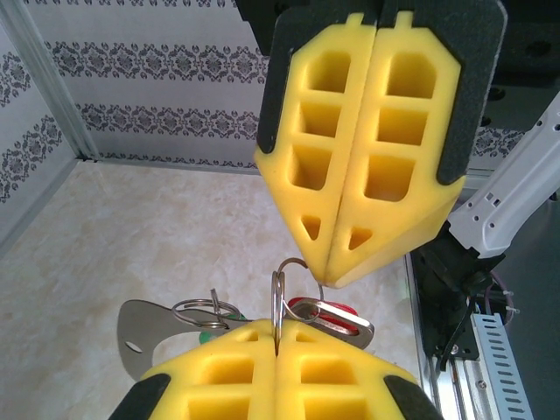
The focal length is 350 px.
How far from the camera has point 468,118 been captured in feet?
0.241

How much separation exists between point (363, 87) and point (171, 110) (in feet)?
2.383

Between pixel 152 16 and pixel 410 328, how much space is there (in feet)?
2.192

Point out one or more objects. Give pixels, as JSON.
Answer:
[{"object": "red-tagged key", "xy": [331, 313]}]

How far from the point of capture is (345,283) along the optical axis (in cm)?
9.1

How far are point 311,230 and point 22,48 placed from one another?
0.815 metres

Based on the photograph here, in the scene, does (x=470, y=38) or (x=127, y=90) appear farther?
(x=127, y=90)

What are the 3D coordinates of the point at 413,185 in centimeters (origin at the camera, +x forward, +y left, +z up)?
(7.8, -3.2, 0.6)

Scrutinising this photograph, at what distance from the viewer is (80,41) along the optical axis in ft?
2.139

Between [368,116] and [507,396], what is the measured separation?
1.704ft

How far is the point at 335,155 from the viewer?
3.29 inches

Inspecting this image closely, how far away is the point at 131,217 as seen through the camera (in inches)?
26.25

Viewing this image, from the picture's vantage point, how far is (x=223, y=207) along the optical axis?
67.7 cm

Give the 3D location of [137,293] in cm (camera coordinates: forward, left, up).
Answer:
(55.4, 22.0, -13.0)

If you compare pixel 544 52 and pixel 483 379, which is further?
pixel 483 379

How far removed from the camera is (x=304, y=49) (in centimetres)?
8.7

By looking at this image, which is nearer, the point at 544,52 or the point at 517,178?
the point at 544,52

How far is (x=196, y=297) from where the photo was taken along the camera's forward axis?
1.795ft
